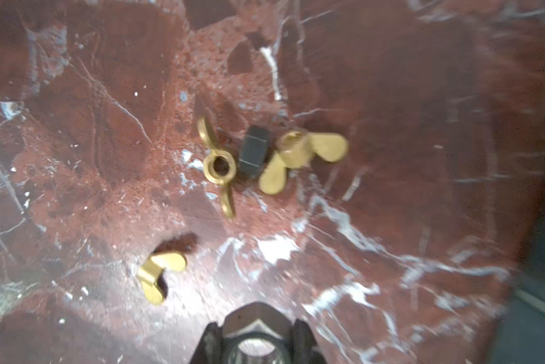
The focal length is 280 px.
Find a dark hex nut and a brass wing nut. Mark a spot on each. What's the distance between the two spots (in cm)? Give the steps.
Dark hex nut: at (256, 142), depth ≈ 13.2 cm
Brass wing nut: at (296, 146), depth ≈ 13.3 cm
Difference in the image plane ≈ 2.0 cm
Depth difference = 13.3 − 13.2 = 0.1 cm
Total distance = √(difference in the image plane² + depth difference²) = √(2.0² + 0.1²) = 2.0 cm
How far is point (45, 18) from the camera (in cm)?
15.4
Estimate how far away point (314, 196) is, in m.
0.153
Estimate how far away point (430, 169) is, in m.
0.147
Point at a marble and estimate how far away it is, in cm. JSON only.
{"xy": [57, 46], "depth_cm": 15.5}
